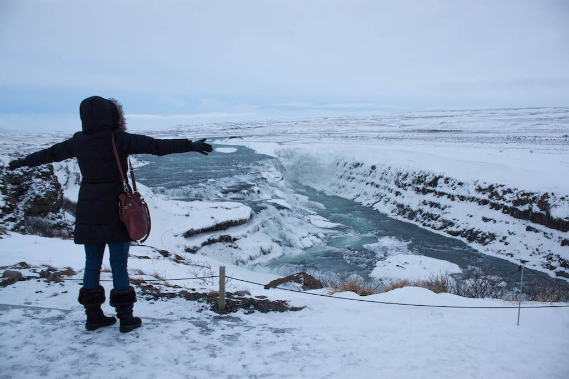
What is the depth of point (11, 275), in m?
4.855
